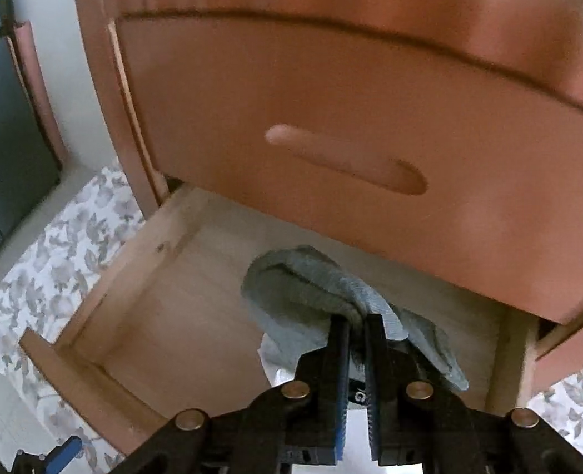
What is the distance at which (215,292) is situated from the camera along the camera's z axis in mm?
331

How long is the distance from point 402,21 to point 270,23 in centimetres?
6.7

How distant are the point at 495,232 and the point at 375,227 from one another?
0.253 ft

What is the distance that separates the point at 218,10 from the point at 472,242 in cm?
19.9

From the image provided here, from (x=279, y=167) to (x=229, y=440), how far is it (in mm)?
181

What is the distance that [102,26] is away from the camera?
0.195 meters

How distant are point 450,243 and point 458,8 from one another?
13.8 cm

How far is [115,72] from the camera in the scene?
226 mm

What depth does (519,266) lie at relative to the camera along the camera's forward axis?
17.5cm

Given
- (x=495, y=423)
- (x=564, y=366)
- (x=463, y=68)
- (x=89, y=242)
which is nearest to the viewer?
(x=495, y=423)

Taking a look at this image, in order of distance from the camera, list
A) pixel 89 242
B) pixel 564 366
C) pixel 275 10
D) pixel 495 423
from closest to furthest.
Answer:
pixel 495 423
pixel 275 10
pixel 564 366
pixel 89 242

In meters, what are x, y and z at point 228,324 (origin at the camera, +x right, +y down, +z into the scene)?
(-0.060, 0.081, 0.311)

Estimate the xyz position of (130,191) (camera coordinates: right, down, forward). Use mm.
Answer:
(-358, -96, 690)

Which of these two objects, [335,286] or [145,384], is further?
[145,384]

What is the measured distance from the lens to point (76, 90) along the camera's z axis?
103.4 cm

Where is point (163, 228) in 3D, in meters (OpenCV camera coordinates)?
(-0.127, -0.008, 0.321)

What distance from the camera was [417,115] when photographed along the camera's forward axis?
14.6 centimetres

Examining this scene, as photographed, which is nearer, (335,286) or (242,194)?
(335,286)

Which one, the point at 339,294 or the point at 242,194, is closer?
the point at 339,294

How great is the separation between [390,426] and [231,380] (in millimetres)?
242

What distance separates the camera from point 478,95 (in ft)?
0.401

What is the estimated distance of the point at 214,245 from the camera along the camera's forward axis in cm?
36.6

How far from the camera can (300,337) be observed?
0.130m
